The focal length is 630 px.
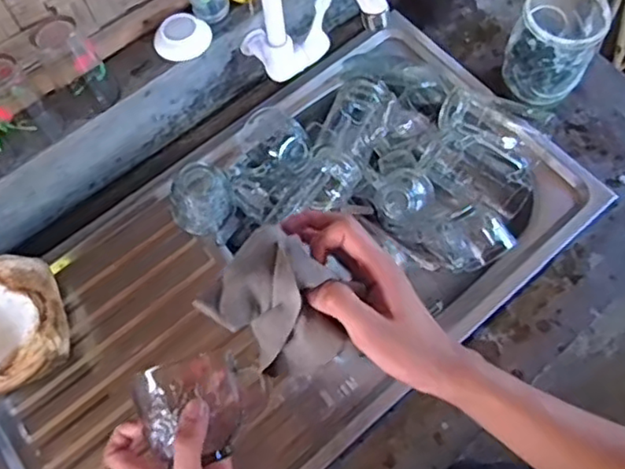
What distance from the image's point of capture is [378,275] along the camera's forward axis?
450mm

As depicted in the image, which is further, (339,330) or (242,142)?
(242,142)

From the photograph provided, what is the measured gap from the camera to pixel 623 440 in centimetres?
44.6

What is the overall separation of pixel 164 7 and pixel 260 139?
20.3 centimetres

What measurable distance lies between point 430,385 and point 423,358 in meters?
0.021

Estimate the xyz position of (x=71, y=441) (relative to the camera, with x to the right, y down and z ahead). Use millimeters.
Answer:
(-269, 228, 722)

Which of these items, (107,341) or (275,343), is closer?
(275,343)

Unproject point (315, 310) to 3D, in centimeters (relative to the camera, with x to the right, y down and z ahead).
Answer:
(0.1, 5.1, 44.1)

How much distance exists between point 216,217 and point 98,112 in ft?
0.614

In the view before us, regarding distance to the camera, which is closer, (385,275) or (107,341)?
(385,275)

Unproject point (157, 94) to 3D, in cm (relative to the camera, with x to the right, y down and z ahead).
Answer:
(-19.2, -17.5, 76.4)

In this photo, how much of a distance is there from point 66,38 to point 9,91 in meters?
0.082

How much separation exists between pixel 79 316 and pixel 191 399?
41.1 centimetres

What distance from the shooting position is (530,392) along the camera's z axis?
1.487 feet

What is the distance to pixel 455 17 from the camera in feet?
3.022

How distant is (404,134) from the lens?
0.866m

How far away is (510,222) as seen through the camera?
0.817 meters

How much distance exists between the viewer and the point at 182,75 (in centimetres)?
77.0

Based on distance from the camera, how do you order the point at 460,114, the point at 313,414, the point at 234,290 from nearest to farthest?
the point at 234,290 < the point at 313,414 < the point at 460,114

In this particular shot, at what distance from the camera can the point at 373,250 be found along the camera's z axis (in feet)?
1.486

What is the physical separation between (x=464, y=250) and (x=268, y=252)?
1.327ft

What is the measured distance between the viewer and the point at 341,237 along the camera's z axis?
1.469 feet

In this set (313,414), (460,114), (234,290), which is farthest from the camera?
(460,114)
